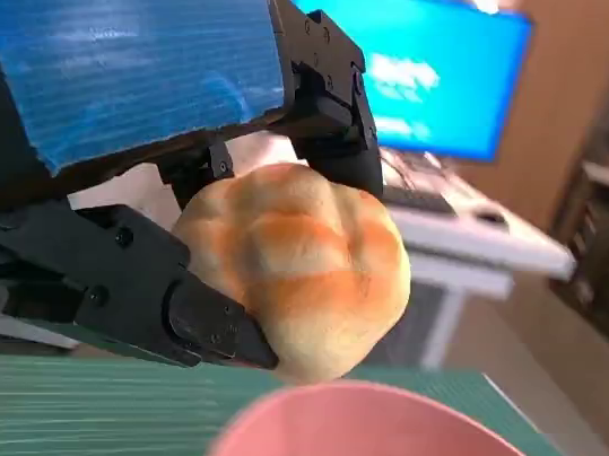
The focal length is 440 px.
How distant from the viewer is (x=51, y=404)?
328mm

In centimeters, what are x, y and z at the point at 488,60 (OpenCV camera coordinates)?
(45.1, -41.1, 109.9)

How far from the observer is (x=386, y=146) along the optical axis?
44.27 inches

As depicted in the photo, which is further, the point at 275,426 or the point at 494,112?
the point at 494,112

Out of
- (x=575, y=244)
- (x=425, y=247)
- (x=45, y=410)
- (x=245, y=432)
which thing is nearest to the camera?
(x=245, y=432)

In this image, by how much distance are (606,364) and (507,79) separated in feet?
5.56

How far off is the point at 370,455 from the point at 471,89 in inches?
40.60

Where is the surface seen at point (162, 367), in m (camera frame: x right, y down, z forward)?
(-0.131, 0.129, 0.401)

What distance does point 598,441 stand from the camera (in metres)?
1.51

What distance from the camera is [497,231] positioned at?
104.0 centimetres

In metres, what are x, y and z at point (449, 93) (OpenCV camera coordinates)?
(0.357, -0.333, 1.105)

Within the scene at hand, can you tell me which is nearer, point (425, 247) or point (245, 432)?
point (245, 432)

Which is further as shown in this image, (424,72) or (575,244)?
(575,244)

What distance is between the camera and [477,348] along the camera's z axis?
1920mm

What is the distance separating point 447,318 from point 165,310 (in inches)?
45.84

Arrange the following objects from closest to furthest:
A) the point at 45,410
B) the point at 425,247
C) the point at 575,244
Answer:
the point at 45,410, the point at 425,247, the point at 575,244

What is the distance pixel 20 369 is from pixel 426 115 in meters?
1.01

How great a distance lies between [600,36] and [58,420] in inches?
135.83

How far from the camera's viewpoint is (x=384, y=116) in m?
1.10

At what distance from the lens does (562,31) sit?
112.07 inches

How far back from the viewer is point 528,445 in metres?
0.42

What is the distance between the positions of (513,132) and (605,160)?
57.0cm

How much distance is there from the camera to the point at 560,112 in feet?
9.64
